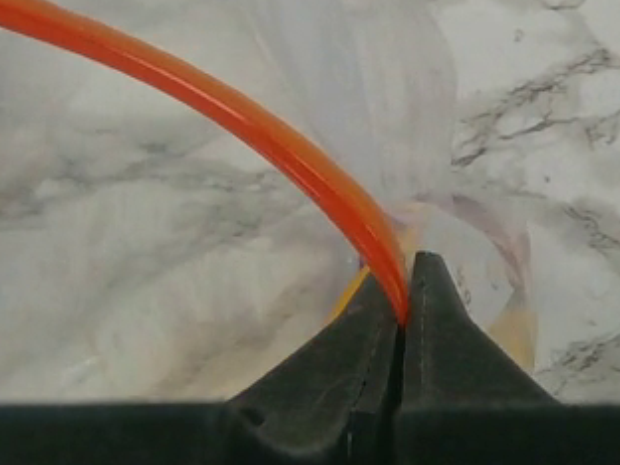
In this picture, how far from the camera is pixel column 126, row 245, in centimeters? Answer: 40.0 centimeters
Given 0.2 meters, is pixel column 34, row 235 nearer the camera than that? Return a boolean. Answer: false
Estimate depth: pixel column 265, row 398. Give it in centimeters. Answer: 8.4 centimeters
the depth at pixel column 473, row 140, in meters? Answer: 0.415 meters
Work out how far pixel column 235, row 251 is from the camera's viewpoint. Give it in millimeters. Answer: 401 millimeters
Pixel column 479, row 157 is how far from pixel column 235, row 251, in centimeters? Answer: 13.7 centimeters
